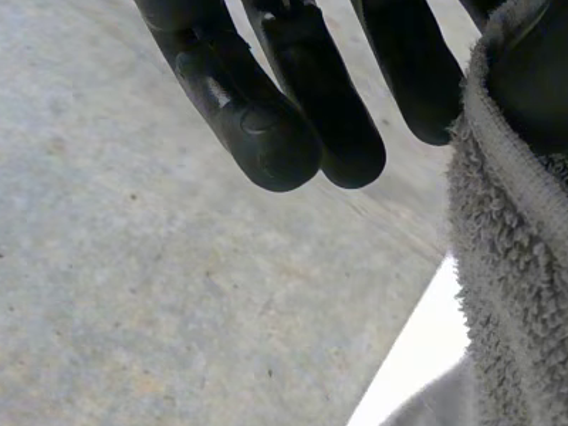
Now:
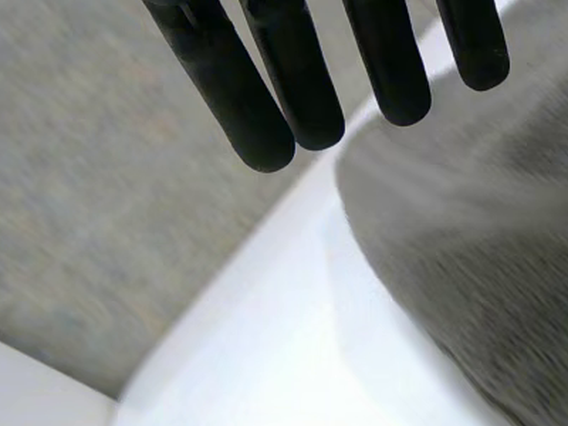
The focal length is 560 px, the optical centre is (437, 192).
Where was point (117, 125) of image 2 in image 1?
out of view
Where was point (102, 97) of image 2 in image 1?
[112, 419]
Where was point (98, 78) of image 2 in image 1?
[108, 400]
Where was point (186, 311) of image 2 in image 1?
out of view
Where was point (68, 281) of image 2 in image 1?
out of view
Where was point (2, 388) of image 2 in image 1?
out of view
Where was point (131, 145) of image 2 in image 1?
out of view
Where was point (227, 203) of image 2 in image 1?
out of view
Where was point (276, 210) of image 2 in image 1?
out of view
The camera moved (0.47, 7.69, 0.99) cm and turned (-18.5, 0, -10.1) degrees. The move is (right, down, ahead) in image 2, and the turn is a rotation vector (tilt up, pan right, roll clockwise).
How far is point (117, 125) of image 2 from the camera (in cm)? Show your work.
Same point in image 1: out of view, so can't triangulate
Depth by eye ≈ 55.6 cm
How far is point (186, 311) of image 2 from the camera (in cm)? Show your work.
Same point in image 1: out of view, so can't triangulate
Depth by eye ≈ 61.0 cm
